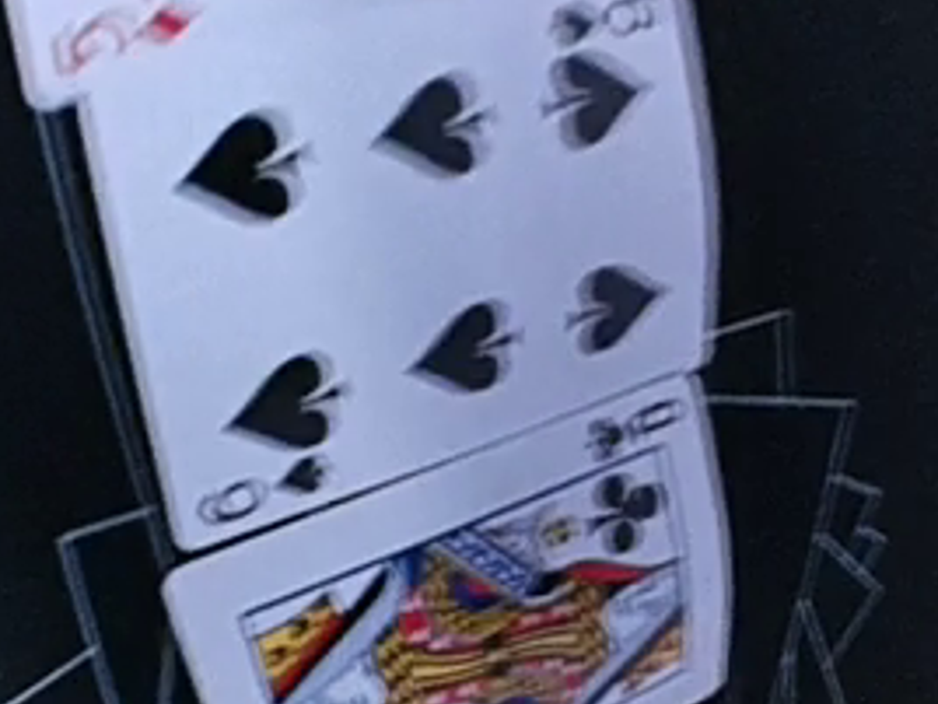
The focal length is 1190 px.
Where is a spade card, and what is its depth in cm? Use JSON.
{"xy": [411, 229], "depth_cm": 14.9}
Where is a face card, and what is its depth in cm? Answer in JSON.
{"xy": [411, 656], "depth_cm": 16.3}
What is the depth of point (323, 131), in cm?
14.1
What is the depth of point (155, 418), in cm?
13.6
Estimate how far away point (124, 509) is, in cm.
13.9
